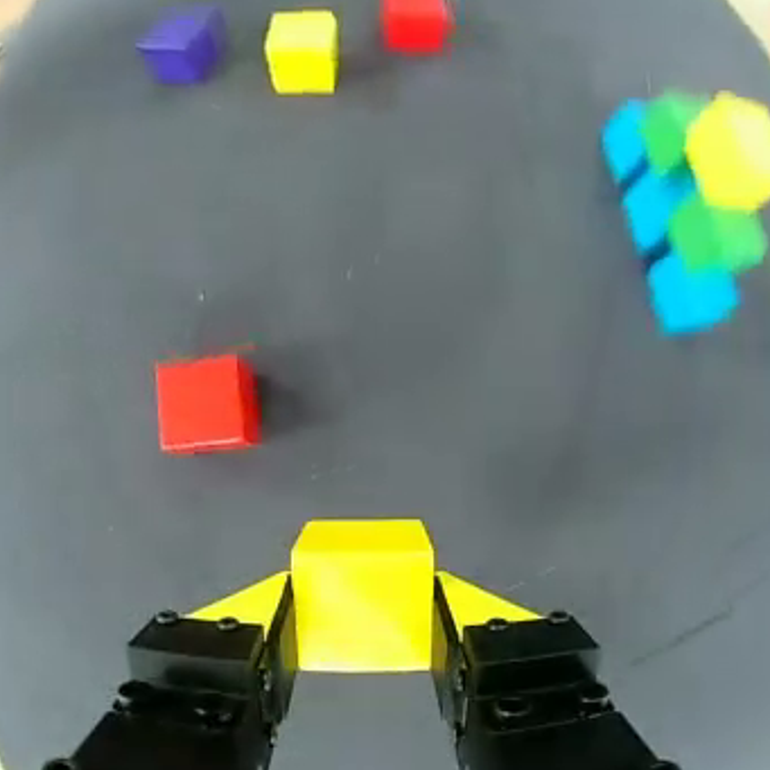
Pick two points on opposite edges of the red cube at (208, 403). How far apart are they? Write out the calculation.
True span ≈ 3.3 cm
Edge pixels: (206, 356), (211, 453)
Span in the image = √((211 - 206)² + (453 - 356)²) = 97 px
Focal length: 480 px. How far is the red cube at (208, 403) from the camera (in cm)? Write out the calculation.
Distance from the camera = focal length · true span / span in the image = 480 · 3.3 / 97 = 16.3 cm
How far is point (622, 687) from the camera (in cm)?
17.8
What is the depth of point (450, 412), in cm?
18.7
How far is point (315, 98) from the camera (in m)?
0.201
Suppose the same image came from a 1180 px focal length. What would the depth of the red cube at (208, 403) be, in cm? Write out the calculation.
Distance from the camera = focal length · true span / span in the image = 1180 · 3.3 / 97 = 40.1 cm
